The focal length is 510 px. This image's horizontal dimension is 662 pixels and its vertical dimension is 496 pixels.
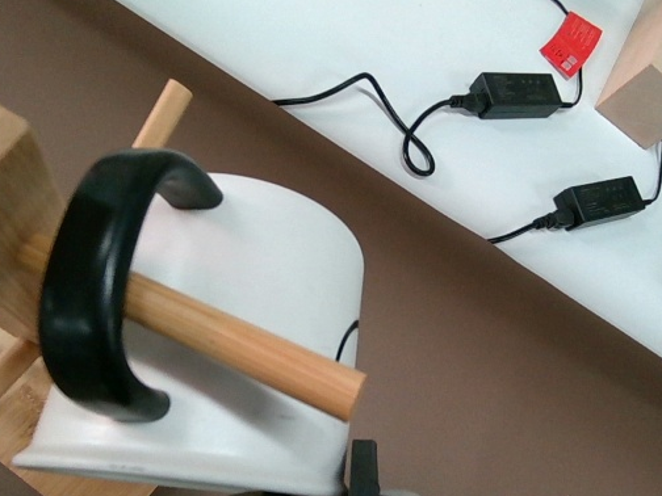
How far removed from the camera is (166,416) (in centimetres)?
10.9

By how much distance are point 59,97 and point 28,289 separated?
1.277 feet

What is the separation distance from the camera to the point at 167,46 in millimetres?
493

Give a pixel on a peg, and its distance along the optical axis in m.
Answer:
[248,347], 0.093 m

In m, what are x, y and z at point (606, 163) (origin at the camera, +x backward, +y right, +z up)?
(-0.632, 0.351, 0.108)

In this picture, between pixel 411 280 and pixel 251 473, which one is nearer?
pixel 251 473

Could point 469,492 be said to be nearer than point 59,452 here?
No

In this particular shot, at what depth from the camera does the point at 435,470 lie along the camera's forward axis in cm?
42.5

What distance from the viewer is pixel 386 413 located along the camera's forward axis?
0.430 m

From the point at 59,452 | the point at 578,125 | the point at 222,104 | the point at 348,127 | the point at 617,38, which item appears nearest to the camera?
the point at 59,452

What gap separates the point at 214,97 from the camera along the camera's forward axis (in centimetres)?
48.9

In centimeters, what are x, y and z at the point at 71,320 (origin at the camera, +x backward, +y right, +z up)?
(-8.1, -4.0, -1.1)

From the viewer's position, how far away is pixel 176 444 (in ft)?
0.352

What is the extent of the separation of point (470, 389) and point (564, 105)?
39.3cm

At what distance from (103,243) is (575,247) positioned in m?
0.588

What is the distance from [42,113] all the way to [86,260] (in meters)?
0.422

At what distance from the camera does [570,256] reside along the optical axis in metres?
0.568

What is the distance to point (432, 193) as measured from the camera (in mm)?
538
